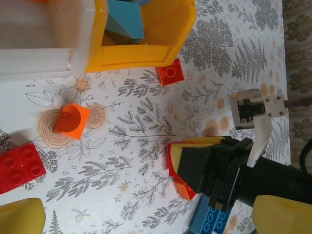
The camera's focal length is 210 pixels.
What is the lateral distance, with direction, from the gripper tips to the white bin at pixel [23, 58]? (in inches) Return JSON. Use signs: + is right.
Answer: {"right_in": -3.8}
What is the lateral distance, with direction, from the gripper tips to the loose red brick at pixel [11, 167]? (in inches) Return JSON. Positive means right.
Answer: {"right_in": -4.6}
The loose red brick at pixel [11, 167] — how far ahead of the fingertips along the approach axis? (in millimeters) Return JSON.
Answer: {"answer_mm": 78}
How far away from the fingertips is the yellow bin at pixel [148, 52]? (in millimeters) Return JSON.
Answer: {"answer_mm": 188}
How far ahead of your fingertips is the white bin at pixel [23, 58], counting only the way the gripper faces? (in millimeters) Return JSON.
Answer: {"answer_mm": 103}
